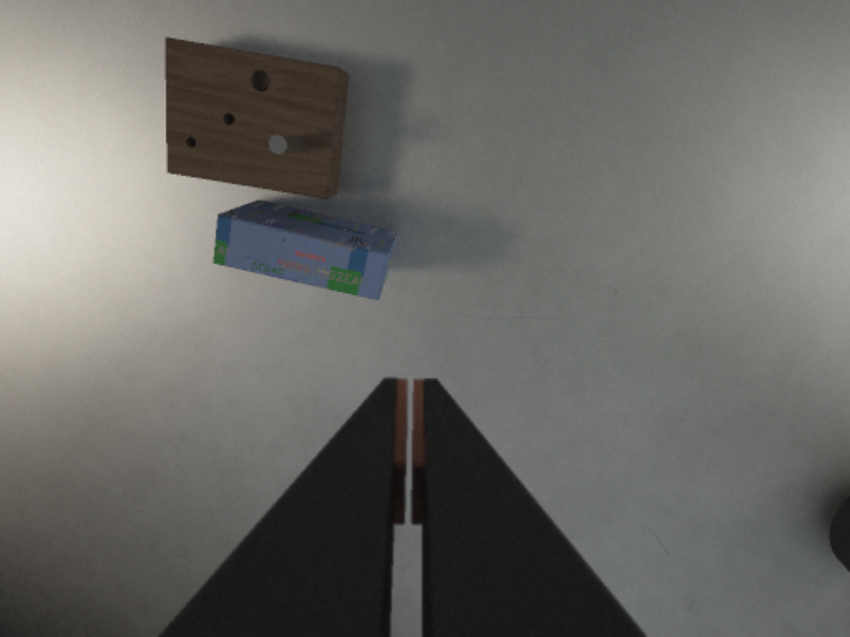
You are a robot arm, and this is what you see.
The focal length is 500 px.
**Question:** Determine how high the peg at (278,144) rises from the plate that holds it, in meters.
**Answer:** 0.029

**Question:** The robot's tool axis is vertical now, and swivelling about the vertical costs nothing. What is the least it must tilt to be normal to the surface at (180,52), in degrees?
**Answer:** 0

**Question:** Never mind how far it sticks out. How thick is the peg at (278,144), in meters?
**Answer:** 0.007

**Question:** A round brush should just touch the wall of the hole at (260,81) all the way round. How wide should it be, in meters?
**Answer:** 0.009

